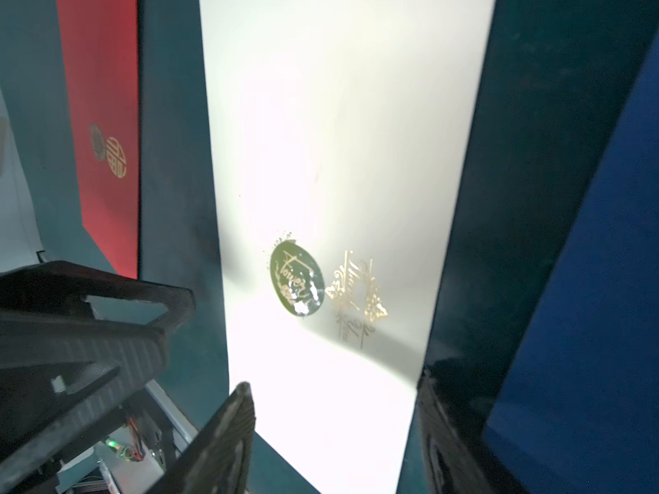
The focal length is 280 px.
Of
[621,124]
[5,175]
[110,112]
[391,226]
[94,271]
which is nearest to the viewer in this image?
[621,124]

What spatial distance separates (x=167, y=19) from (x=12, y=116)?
384mm

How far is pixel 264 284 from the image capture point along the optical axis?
5.20 inches

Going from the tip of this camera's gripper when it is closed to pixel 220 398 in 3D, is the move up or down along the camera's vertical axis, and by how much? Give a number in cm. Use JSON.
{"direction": "down", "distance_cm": 4.9}

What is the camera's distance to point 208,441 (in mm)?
74

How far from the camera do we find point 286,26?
90mm

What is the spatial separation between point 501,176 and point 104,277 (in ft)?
0.586

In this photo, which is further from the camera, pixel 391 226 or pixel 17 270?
pixel 17 270

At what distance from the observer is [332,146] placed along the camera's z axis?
0.301 feet

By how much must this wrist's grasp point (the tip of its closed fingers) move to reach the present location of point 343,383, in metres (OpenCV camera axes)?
(0.005, 0.004, 0.022)

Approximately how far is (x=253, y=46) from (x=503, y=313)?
116 mm

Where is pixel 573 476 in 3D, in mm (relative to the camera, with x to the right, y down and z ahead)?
(66, 58, 75)

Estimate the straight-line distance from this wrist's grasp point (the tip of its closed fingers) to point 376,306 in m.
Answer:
0.034

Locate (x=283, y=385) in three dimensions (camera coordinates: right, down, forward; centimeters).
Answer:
(-2.4, 6.7, 14.4)

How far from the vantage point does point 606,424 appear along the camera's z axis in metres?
0.068

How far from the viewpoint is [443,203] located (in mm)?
76

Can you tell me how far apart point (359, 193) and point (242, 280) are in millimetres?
81

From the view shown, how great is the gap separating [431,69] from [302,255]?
0.072 metres

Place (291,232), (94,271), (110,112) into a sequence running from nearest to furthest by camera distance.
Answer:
(291,232) < (94,271) < (110,112)

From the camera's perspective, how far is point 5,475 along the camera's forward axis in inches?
3.62

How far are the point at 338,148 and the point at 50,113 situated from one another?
1.051 ft

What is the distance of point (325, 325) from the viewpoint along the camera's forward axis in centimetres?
11.5

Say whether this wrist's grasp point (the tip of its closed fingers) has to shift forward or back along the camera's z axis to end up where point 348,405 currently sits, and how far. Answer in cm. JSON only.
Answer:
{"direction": "forward", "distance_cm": 2.3}

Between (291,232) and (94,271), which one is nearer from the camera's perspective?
(291,232)

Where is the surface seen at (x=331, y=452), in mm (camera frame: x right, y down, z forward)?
(1, 93, 135)

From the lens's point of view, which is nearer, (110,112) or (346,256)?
(346,256)

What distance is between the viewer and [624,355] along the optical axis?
0.204ft
